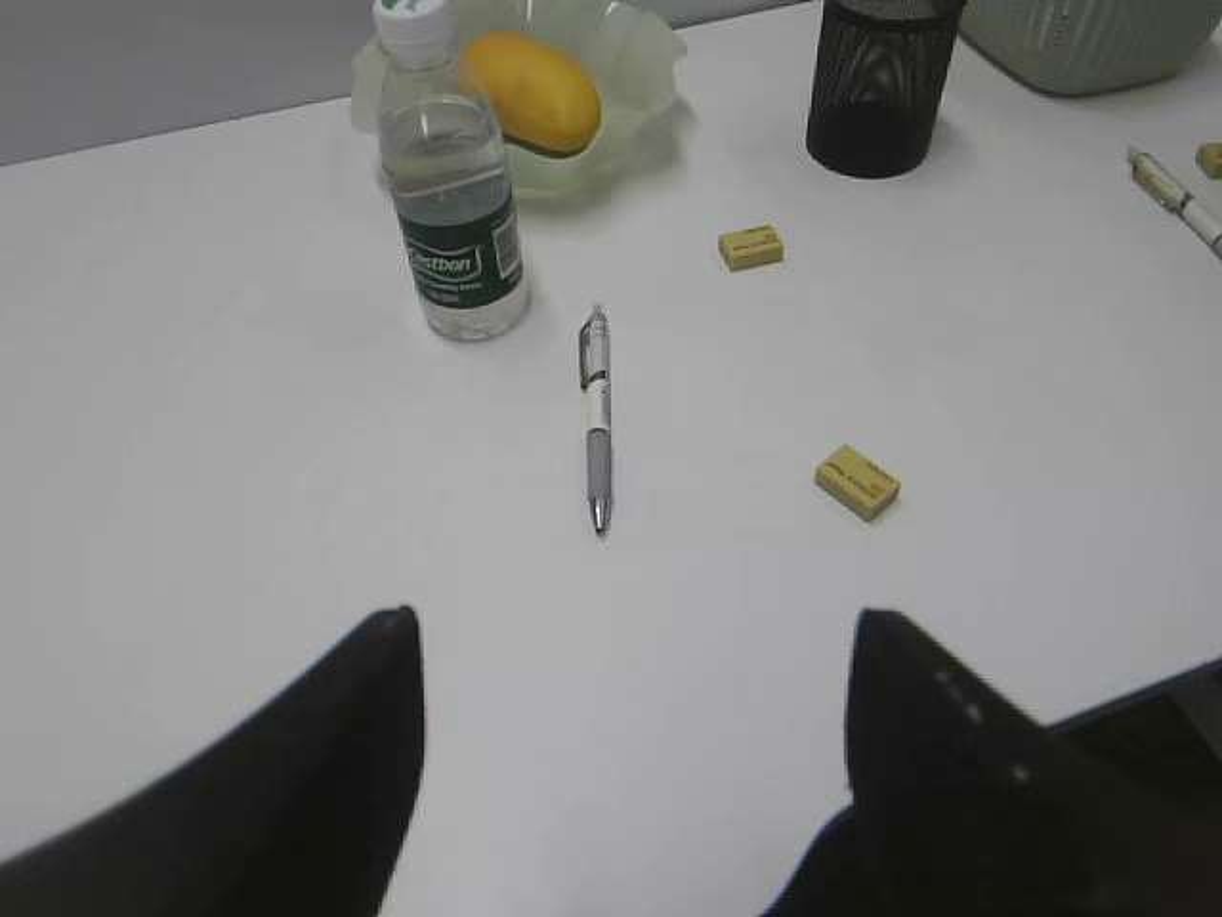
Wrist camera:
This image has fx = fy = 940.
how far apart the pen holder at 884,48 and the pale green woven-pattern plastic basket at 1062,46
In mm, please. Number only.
168
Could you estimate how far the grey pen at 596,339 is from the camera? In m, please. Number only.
0.49
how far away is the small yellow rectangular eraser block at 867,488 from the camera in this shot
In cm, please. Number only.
42
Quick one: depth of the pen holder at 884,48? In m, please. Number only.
0.53
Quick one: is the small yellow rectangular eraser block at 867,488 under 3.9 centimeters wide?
Yes.
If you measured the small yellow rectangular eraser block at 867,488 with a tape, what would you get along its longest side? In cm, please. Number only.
3
